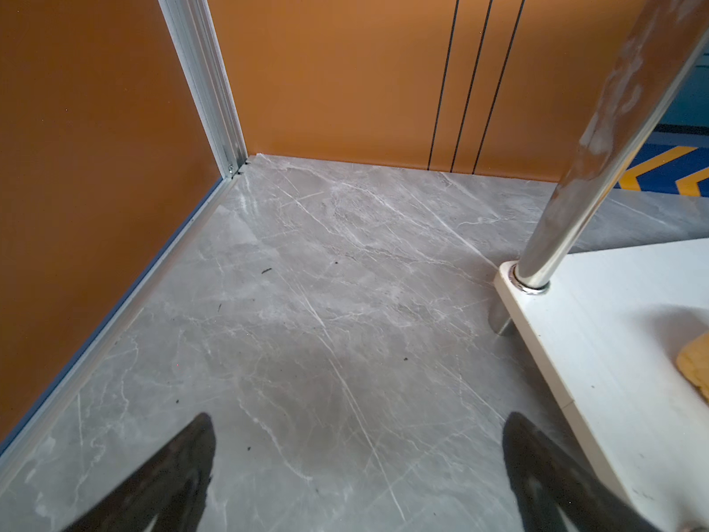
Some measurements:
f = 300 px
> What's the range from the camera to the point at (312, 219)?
39 cm
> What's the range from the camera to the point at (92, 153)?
31 cm
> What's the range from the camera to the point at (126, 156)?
34 cm
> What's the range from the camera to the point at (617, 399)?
18 cm
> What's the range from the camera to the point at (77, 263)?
30 cm
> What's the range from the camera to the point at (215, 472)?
22 cm
